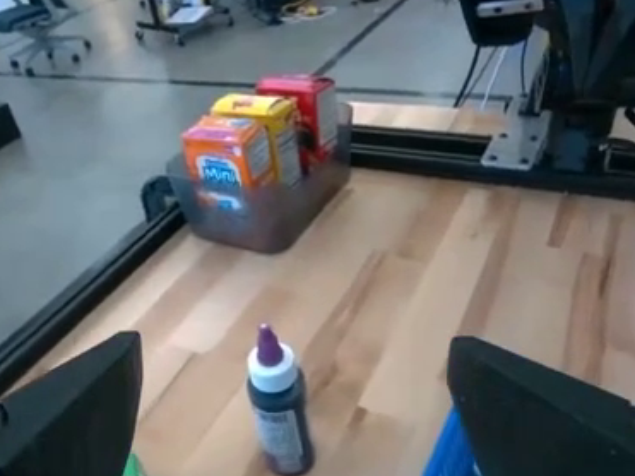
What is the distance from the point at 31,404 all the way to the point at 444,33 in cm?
393.4

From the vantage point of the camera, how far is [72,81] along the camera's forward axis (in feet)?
12.763

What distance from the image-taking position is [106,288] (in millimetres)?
524

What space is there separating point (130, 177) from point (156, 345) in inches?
90.50

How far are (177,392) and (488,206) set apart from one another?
0.360 m

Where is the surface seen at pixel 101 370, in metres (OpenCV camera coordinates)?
(-0.034, 0.021, 0.082)

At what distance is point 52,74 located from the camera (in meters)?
4.066

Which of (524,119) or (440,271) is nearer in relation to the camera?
(440,271)

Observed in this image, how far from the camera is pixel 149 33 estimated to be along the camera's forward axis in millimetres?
4658

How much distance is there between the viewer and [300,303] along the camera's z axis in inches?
19.42

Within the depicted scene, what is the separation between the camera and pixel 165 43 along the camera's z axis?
432.4 cm

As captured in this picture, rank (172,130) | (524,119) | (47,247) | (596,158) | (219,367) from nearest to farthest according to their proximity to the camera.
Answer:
(219,367)
(596,158)
(524,119)
(47,247)
(172,130)

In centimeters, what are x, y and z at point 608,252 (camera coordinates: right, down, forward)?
(24.8, 1.3, 51.1)

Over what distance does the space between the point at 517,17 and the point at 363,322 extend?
253mm

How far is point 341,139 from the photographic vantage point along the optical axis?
2.022ft

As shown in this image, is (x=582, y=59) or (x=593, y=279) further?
(x=593, y=279)

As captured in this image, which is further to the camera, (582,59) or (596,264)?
(596,264)

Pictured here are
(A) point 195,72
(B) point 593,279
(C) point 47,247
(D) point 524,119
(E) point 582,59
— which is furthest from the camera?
(A) point 195,72

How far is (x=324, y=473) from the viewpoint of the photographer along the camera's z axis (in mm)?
357

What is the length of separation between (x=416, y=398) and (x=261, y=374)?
0.143 m

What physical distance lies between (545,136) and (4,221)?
7.951ft

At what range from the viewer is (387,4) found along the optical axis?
4.425 m

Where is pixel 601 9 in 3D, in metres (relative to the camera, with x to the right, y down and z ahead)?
(0.172, -0.140, 0.368)
